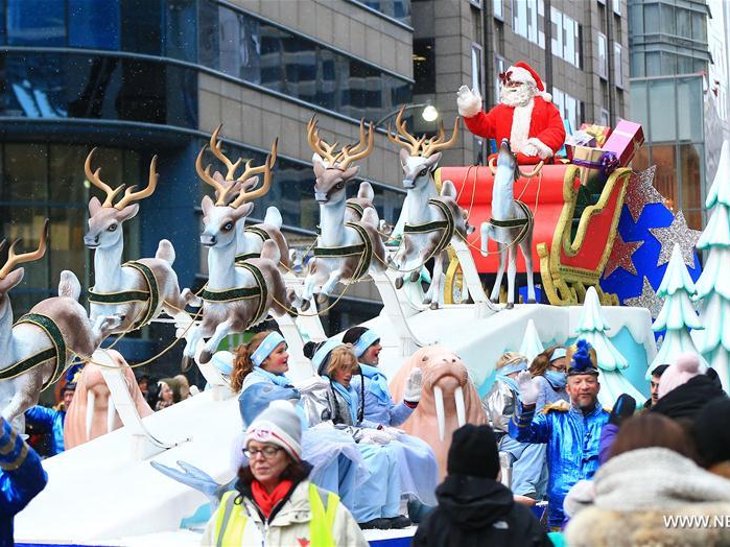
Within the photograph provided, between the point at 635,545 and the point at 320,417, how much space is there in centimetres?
610

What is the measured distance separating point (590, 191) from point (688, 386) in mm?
14804

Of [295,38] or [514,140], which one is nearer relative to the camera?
[514,140]

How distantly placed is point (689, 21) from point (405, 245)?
6178 centimetres

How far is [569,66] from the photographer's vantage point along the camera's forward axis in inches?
2153

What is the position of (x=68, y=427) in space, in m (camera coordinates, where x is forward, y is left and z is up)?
(14.21, 2.73, -1.42)

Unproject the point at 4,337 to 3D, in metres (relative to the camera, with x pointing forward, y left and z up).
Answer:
(11.45, 2.68, -0.48)

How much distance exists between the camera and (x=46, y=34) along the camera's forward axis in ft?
97.3

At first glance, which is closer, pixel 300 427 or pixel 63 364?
pixel 300 427

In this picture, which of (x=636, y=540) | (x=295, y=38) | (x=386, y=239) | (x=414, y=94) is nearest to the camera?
(x=636, y=540)

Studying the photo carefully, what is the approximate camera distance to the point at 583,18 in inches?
2208

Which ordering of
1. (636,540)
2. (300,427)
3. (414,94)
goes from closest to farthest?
(636,540) → (300,427) → (414,94)

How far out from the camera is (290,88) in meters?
35.7

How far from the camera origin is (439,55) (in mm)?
46767

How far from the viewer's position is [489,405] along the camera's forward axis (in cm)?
1273

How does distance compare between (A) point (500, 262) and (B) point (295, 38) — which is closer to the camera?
(A) point (500, 262)

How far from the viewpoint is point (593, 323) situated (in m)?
18.2

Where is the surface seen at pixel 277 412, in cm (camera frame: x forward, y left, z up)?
(622, 35, -56)

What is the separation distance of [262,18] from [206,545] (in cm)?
2885

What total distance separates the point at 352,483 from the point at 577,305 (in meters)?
10.1

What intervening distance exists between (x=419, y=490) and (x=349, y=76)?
28.4 metres

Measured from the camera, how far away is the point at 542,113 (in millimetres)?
20564

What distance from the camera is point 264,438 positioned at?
6.11 metres
